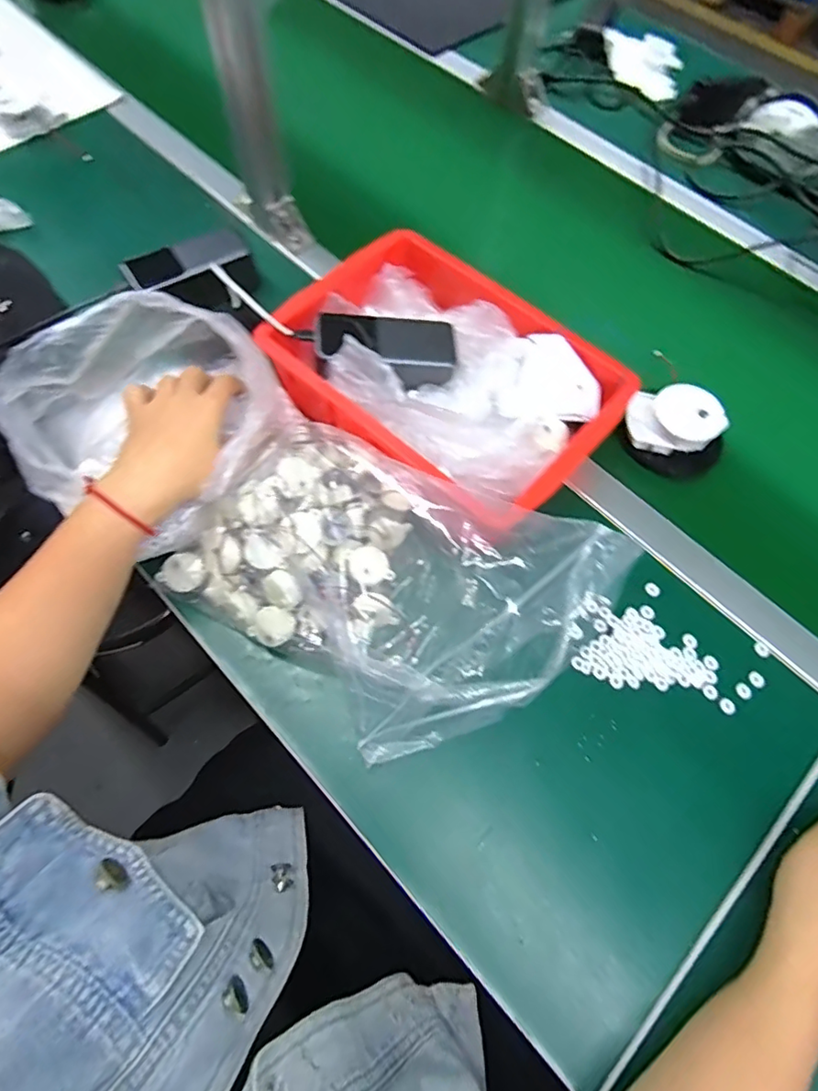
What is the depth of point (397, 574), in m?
0.37
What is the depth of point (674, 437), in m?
0.52
